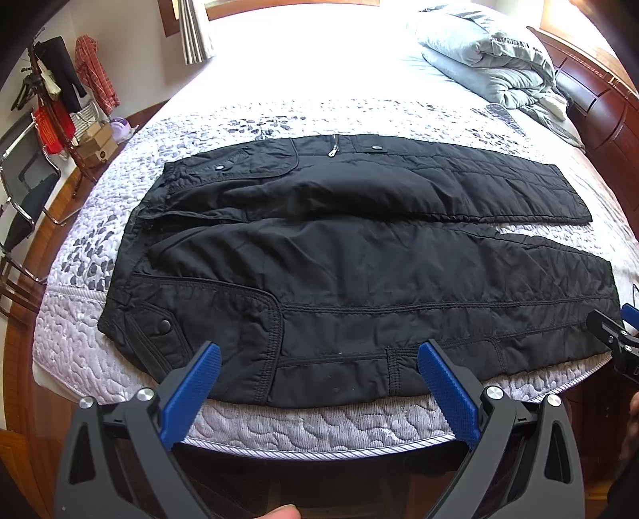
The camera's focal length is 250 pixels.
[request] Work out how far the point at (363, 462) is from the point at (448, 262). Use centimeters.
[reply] 24.6 cm
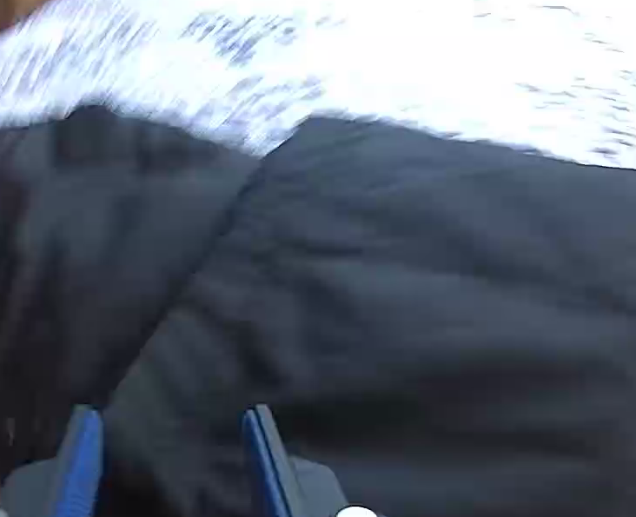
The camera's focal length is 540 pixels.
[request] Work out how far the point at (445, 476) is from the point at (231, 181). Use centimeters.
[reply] 17.3 cm
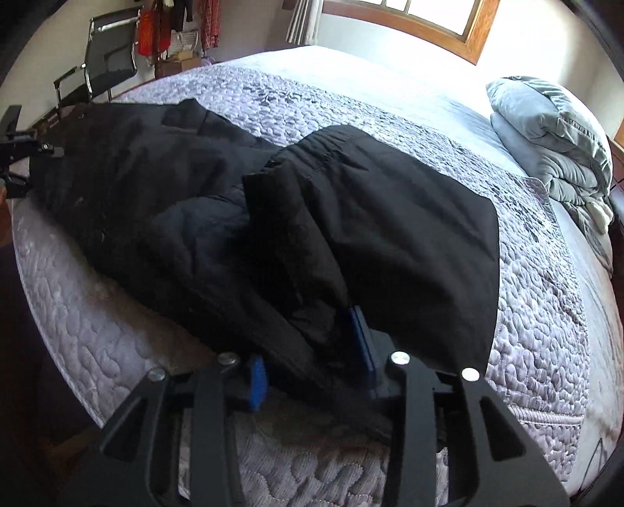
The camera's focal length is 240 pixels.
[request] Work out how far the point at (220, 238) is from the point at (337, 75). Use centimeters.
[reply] 93.1 cm
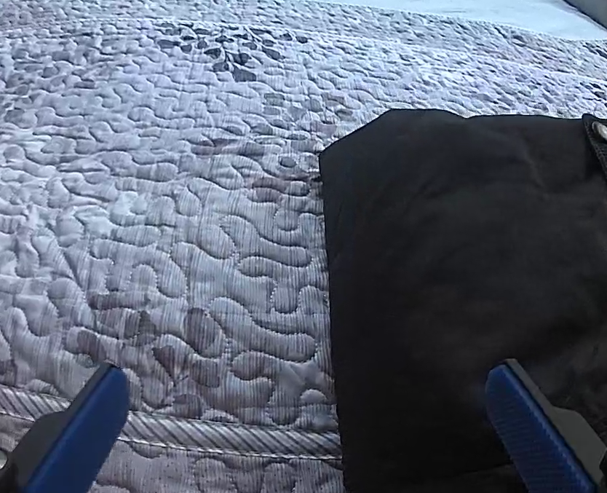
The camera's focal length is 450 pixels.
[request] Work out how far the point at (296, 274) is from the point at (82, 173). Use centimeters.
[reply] 18.5 cm
